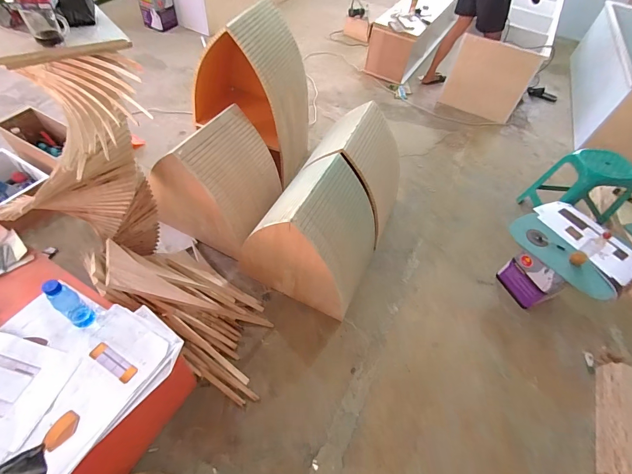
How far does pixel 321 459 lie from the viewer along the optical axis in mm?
1275

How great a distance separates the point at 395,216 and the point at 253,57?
1182 mm

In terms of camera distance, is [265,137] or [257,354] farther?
[265,137]

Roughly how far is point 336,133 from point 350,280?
73.2cm

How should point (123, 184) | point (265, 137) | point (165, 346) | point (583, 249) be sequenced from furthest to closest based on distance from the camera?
point (265, 137)
point (583, 249)
point (123, 184)
point (165, 346)

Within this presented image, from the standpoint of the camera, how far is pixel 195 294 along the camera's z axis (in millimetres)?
1422

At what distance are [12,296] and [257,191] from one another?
1.03m

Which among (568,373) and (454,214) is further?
(454,214)

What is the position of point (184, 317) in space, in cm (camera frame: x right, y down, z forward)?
(-51.8, 31.6, 130.5)

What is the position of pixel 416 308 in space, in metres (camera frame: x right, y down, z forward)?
(0.499, 0.356, 1.643)

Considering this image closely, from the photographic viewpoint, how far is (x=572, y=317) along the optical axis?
1.67 m

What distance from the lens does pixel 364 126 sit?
1.57 m

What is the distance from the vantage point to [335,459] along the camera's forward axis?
50.29 inches

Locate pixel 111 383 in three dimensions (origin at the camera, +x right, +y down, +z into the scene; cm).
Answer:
(-59.0, 42.3, 95.8)

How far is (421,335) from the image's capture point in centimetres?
157.7

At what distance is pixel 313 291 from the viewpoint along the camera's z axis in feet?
4.90

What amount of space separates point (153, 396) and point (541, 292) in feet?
5.75

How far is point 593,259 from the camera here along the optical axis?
1.47 metres

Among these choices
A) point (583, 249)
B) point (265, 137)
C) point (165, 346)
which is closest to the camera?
point (165, 346)

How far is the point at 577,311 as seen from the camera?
1683mm

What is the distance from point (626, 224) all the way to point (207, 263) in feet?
8.11

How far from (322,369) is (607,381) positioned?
1235 mm

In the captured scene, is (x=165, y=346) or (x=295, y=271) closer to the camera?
(x=165, y=346)
